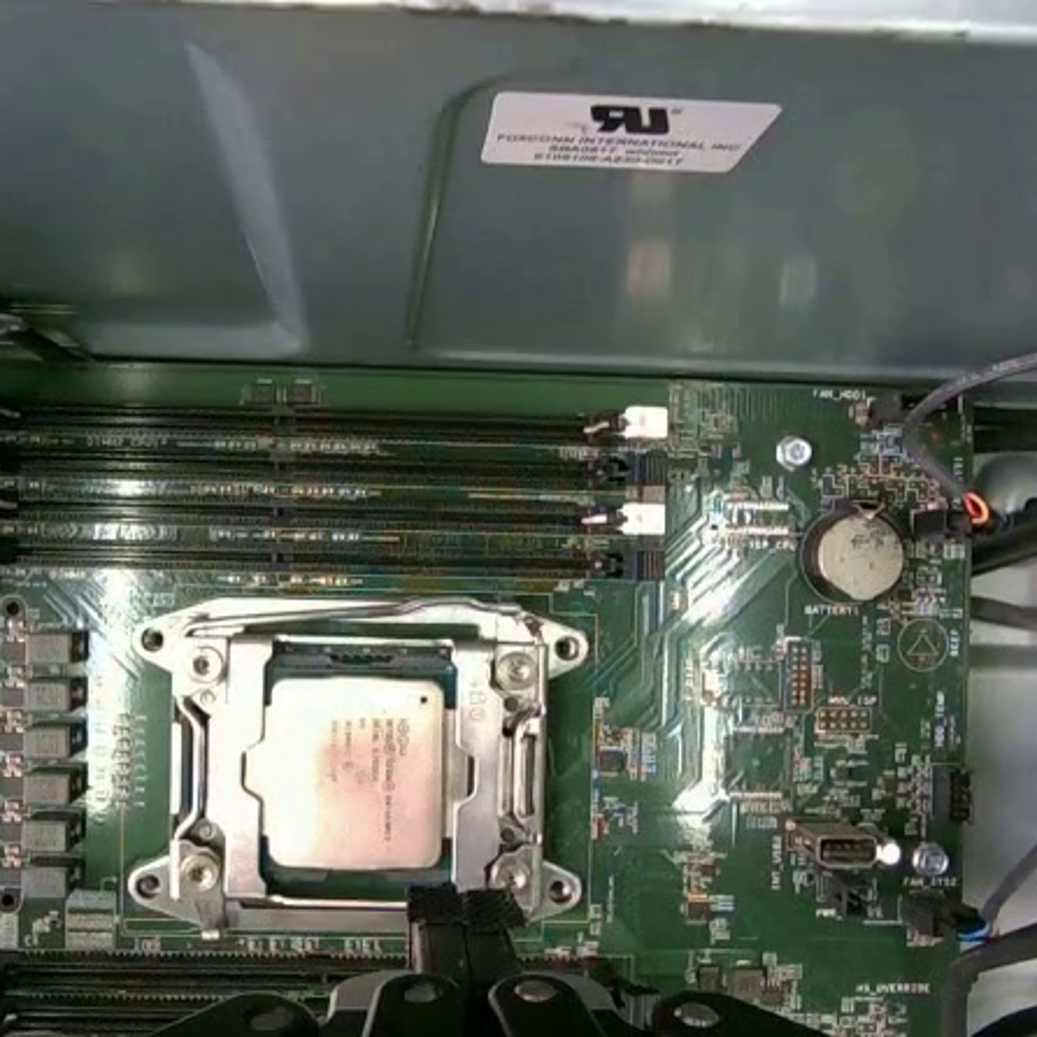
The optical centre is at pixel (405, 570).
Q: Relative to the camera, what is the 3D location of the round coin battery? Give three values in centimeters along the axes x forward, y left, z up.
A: (20.8, -10.2, 0.4)
